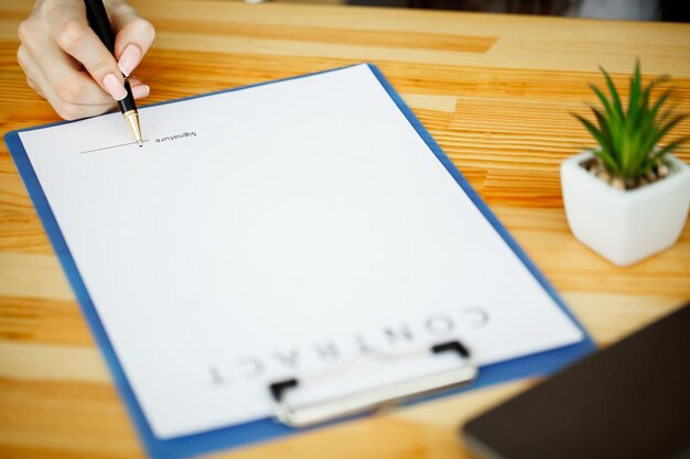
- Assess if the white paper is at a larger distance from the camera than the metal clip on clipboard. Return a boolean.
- true
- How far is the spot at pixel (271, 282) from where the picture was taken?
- 60.4 cm
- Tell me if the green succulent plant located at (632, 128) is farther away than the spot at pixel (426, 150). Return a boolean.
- false
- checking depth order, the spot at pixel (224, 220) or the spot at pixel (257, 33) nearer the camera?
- the spot at pixel (224, 220)
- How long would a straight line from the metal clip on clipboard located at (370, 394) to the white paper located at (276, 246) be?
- 11.7 cm
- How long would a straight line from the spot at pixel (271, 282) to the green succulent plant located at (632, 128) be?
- 19.3 cm
